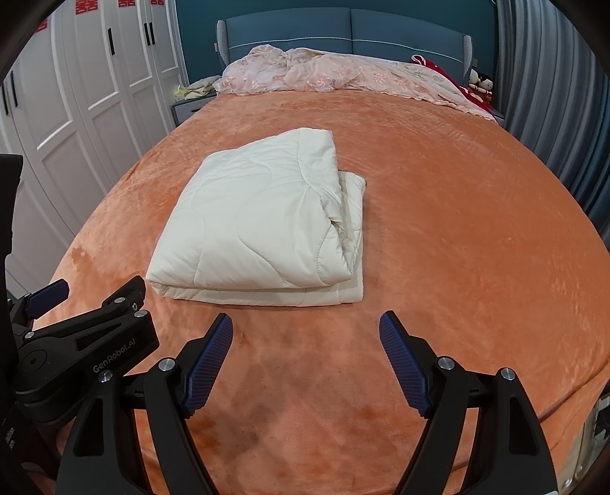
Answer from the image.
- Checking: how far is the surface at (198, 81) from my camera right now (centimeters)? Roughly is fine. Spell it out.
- one hundred thirty-nine centimetres
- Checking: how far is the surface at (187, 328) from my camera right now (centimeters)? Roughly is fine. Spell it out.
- twenty-seven centimetres
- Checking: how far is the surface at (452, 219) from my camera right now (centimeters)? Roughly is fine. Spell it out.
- thirty-seven centimetres
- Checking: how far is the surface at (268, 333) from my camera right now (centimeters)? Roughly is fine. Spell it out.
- twenty-six centimetres
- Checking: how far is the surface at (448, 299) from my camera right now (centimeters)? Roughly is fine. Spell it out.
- twenty-seven centimetres
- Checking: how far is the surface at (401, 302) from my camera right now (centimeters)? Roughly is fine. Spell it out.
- twenty-eight centimetres
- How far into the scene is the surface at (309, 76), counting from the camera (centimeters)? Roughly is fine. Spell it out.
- one hundred five centimetres
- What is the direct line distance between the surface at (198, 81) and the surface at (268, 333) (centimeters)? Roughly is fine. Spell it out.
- two hundred seven centimetres
